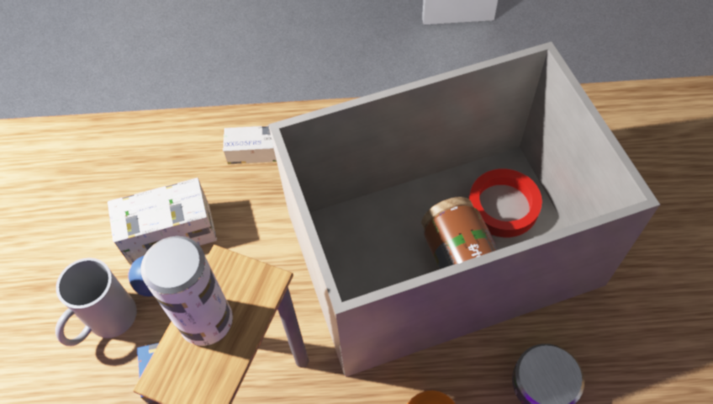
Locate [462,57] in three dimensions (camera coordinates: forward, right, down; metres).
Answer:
(2.290, 0.346, -0.469)

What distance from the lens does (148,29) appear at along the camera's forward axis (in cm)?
239.6

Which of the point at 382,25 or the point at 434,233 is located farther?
the point at 382,25

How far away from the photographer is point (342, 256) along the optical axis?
1.002 metres

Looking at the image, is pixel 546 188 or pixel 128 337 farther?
pixel 546 188

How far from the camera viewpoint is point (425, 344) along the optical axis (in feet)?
3.007

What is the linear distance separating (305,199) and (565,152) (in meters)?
0.364

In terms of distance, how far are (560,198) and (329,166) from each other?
334 mm

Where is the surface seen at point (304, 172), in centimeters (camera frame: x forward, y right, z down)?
(95.0, -7.0, -3.9)

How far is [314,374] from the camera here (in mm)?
920

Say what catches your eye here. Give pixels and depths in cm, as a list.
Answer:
- can (187, 289): 57.4 cm

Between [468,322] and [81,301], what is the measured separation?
20.30 inches

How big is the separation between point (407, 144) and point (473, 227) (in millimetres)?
149

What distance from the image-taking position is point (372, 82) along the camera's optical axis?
7.379ft

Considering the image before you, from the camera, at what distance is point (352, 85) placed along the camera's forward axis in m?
2.245

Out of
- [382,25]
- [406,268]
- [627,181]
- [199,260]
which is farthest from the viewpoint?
[382,25]

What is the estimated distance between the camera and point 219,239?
1026 mm

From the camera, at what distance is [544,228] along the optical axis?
1.015 meters
